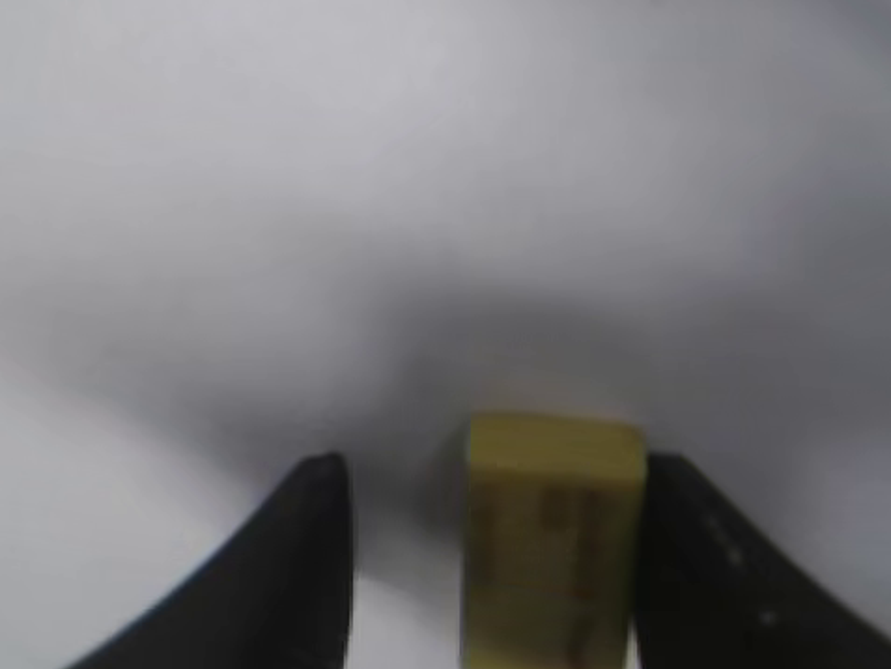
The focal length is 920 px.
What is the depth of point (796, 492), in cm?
11.8
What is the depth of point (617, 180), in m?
0.105
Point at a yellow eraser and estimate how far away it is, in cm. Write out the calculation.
Position in the image: (555, 484)
Edges: (466, 541), (631, 557)
Apparent span = √((631 - 466)² + (557 - 541)²) = 166 px
Physical span ≈ 2.0 cm
Depth = focal length × physical span / apparent span = 920 × 2.0 / 166 = 11.1 cm
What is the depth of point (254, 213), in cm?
11.1
